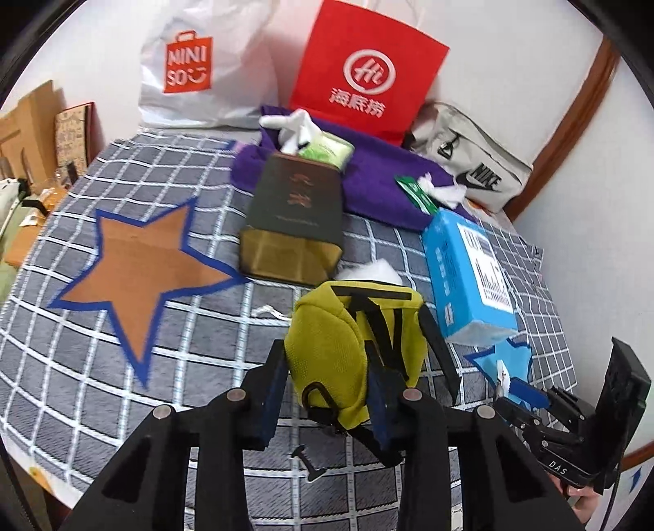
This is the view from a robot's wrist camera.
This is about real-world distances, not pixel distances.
Input: If I drew a straight line from the spot at (420, 242) to the spot at (337, 325), how long would it be? A rough figure will do.
Output: Roughly 26 cm.
Input: How big is the depth gap between the spot at (420, 242) and the spot at (357, 282)? A rough figure will do.
Output: Looks like 18 cm.
Input: Along the optical axis, what's the offset from the spot at (337, 325) to the spot at (254, 316)? A rough figure will do.
Output: Around 9 cm, I think.
Input: Estimate how far from the lens the spot at (479, 284) is. A rough figure will do.
Output: 22 cm from the camera.
Input: What's the straight distance from the spot at (479, 284) over to the spot at (368, 483)? A rough figure will do.
Output: Around 21 cm, point to point.
Input: distance the spot at (247, 466) and the spot at (357, 282)
A rough figure will do.
Output: It comes to 14 cm.
Input: For this image, is the spot at (368, 483) less than 30 cm away from the camera?
Output: Yes
